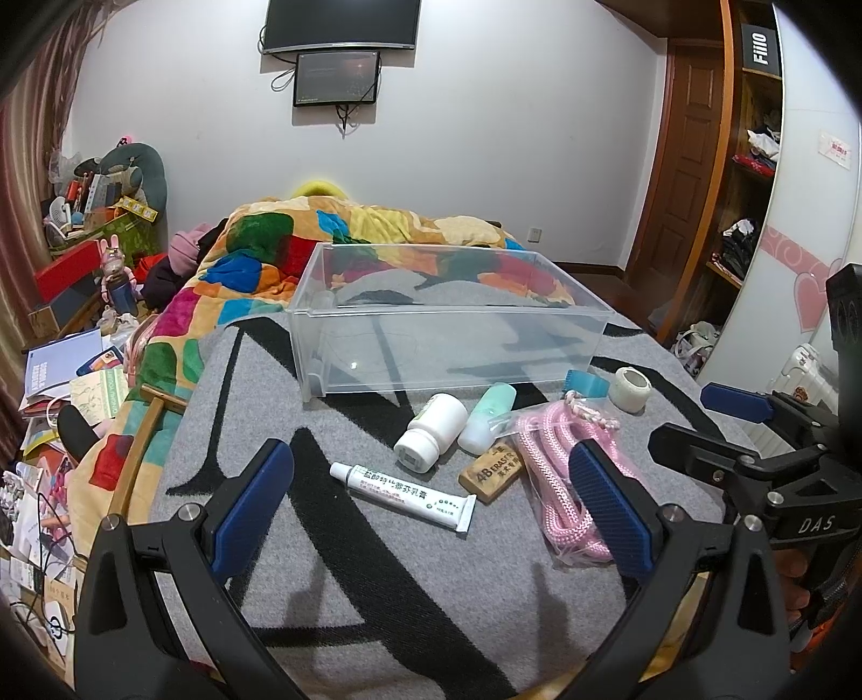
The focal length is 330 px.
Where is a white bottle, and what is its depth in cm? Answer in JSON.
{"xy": [441, 419], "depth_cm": 20.1}
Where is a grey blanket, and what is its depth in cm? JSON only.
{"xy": [369, 601], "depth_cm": 12.3}
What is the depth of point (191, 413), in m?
0.206
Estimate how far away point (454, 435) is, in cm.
20.5
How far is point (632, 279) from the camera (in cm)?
214.5
